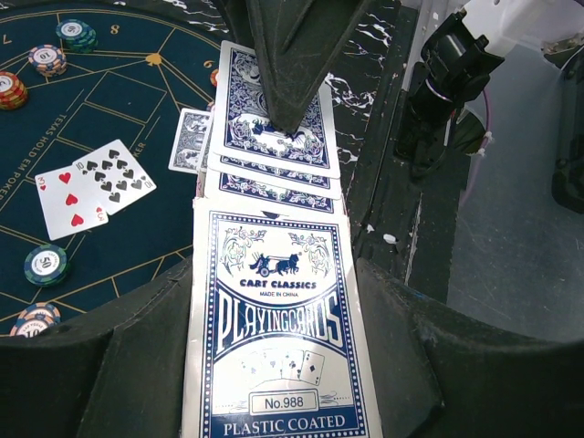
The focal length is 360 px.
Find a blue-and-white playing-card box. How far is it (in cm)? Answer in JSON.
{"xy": [278, 367], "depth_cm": 11.9}
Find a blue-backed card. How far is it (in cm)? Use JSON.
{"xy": [246, 136], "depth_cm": 16.6}
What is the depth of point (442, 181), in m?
0.513
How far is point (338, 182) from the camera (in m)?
0.170
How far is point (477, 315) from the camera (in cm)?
44.2
